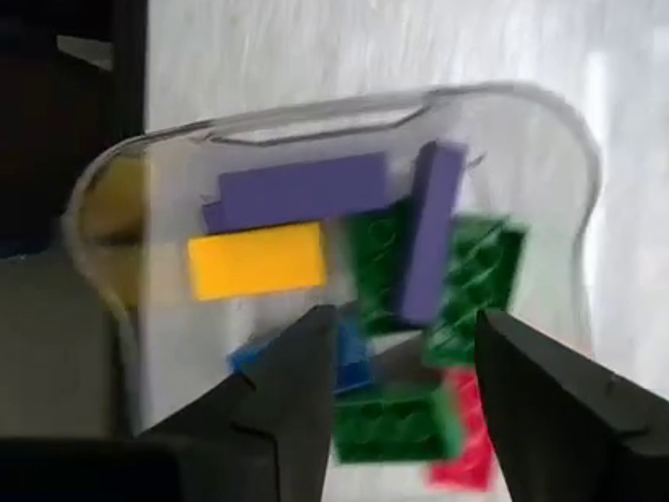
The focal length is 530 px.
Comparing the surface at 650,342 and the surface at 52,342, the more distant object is the surface at 52,342.
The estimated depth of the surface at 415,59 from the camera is 26.2 centimetres.
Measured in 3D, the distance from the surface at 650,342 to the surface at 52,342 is 116.8 centimetres.
